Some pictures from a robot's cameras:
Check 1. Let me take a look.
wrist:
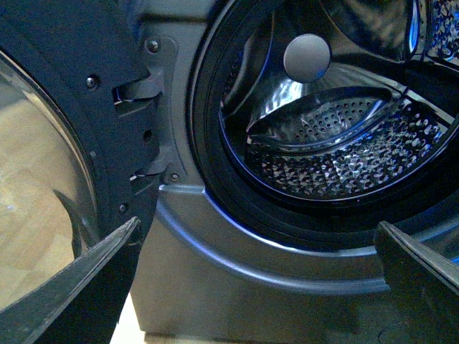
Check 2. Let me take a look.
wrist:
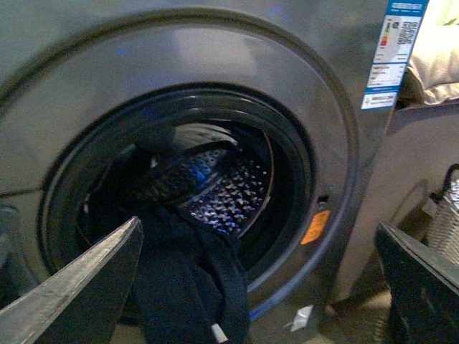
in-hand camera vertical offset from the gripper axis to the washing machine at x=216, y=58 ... up: 2.9 centimeters
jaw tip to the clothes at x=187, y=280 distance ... 36.8 centimeters
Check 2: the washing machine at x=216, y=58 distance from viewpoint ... 26.8 centimeters
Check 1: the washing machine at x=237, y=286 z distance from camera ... 44.6 centimeters
